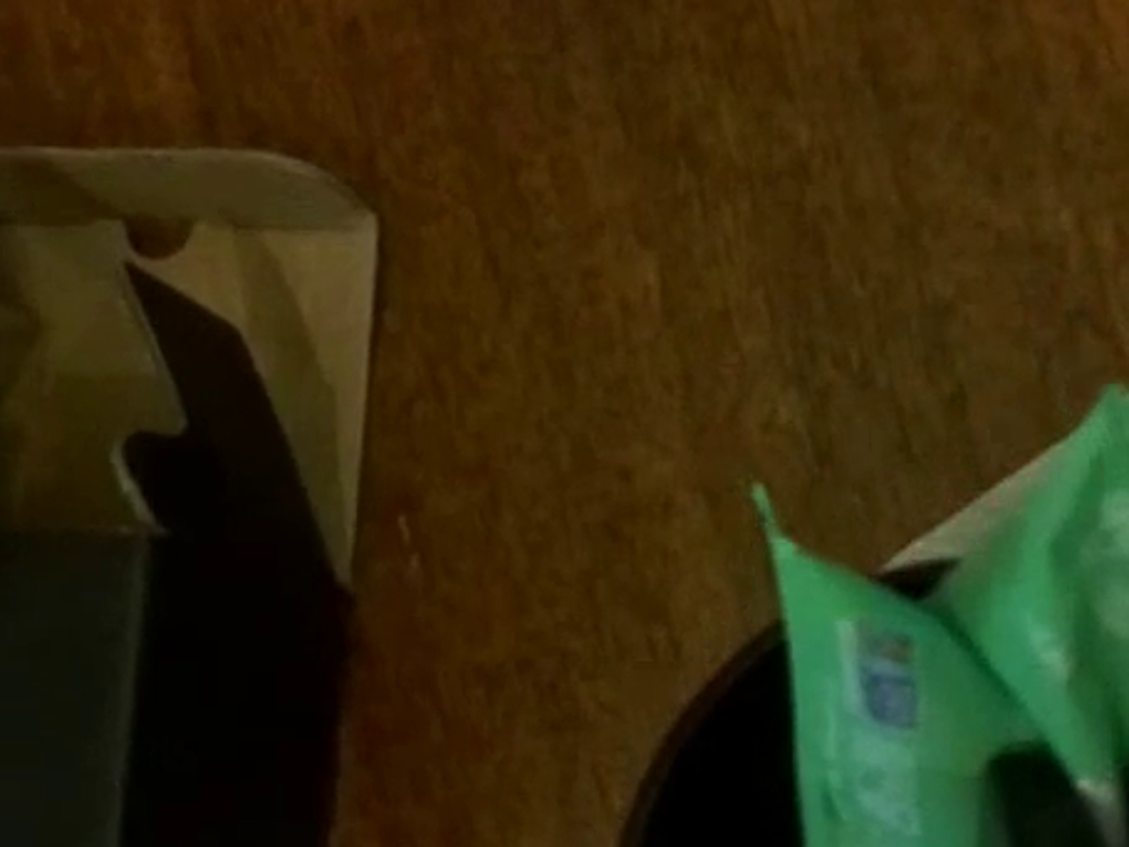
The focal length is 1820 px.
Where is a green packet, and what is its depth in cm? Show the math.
Pixel: (912, 721)
Endpoints: (799, 736), (1015, 707)
Apparent size = √((1015 − 799)² + (736 − 707)²) = 218 px
Physical size ≈ 2.0 cm
Depth = focal length × physical size / apparent size = 1820 × 2.0 / 218 = 16.7 cm
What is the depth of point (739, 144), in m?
0.303
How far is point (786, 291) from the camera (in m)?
0.300
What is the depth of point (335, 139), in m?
0.319
